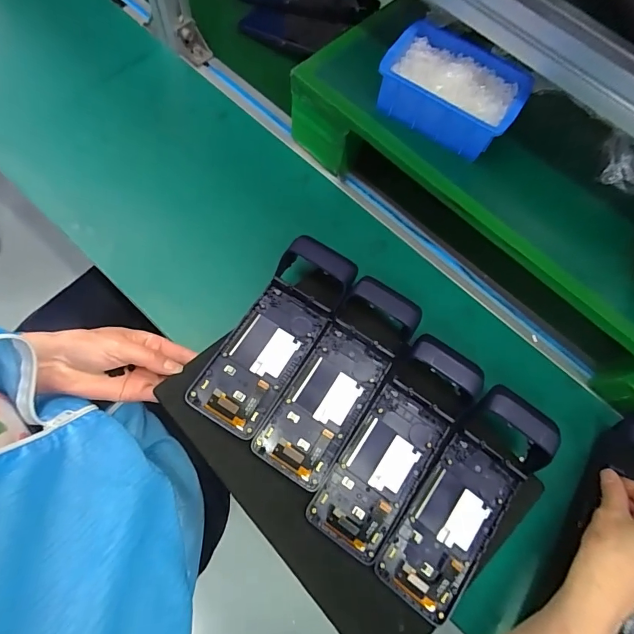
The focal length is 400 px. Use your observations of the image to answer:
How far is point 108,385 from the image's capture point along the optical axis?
0.403m

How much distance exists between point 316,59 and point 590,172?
33.7 cm

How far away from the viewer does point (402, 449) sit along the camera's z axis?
420 mm

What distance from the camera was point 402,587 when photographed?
377 mm

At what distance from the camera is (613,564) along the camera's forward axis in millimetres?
322

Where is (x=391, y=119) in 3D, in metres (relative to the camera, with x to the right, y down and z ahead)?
(0.084, -0.224, 0.454)

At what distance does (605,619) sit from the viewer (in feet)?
1.007

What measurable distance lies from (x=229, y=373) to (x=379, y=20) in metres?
0.464

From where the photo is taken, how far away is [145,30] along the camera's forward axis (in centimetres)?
59.7

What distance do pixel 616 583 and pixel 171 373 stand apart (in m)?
0.429

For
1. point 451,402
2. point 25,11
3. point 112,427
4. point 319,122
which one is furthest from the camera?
point 25,11

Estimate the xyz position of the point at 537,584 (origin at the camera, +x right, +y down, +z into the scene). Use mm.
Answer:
(226, 273, 409)

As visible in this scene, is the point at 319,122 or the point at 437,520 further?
the point at 319,122

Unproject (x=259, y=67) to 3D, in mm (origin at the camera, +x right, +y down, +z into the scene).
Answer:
(-91, -395, 633)

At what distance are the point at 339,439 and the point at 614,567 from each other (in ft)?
0.808

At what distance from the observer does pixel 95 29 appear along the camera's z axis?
61.0cm

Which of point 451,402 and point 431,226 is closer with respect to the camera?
point 451,402

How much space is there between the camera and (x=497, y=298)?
0.506m

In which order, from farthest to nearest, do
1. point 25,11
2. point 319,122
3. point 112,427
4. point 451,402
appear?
point 25,11, point 319,122, point 451,402, point 112,427

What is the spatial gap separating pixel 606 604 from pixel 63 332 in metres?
0.524

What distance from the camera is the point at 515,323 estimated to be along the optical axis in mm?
496

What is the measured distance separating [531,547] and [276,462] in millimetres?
289

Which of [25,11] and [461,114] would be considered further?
[25,11]
